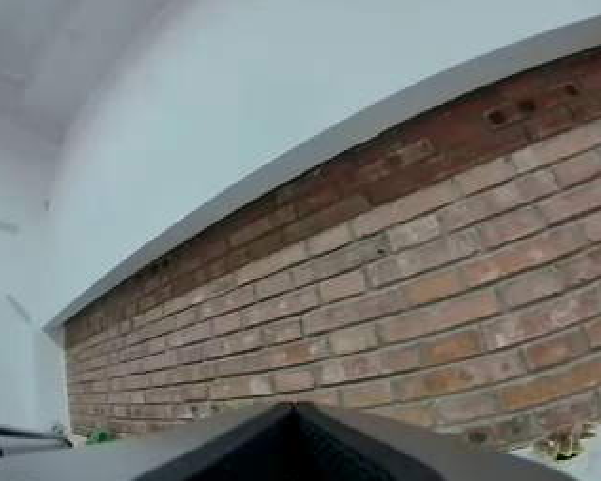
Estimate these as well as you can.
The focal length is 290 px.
depth difference (pixel (90, 149) farther than pixel (153, 316)) ... 0.479 m.
pixel (514, 37) camera range ... 0.402 m.
range to pixel (503, 303) ... 0.448 m.
farther object (pixel (348, 356) | pixel (78, 128)) ... Pixel (78, 128).
